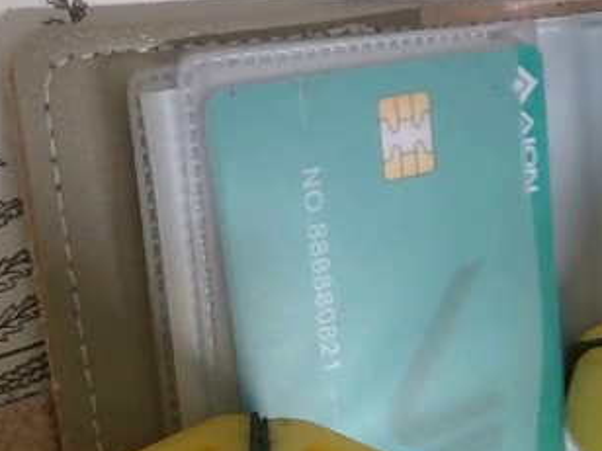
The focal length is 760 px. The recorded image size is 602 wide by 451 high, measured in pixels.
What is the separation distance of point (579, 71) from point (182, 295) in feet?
0.246

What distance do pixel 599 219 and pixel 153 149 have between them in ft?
0.263

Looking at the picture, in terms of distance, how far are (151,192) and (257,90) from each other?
1.7cm

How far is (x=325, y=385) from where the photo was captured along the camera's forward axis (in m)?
0.100

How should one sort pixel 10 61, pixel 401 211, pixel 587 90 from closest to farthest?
pixel 10 61 < pixel 401 211 < pixel 587 90

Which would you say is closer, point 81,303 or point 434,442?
point 81,303

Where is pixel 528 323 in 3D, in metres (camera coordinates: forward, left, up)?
(0.117, -0.034, -0.014)

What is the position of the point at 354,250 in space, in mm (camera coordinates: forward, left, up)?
(100, -7, -3)

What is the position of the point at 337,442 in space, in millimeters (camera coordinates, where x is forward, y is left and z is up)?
(84, -4, -23)

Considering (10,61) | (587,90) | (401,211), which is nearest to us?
(10,61)

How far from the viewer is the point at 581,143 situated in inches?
4.93

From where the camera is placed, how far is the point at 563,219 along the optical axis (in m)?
0.125

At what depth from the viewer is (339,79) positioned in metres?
0.095

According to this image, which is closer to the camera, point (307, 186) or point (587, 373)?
point (307, 186)

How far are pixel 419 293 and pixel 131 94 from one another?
4.8cm

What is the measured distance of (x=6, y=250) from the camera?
0.084 meters

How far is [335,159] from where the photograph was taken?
9.6 cm

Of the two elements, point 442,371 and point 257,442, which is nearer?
point 257,442

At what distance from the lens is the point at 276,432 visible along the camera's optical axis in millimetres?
87

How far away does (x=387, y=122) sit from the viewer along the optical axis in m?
0.099

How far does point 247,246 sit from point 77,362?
0.024m

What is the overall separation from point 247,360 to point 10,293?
0.029m

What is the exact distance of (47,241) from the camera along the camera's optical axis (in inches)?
3.31
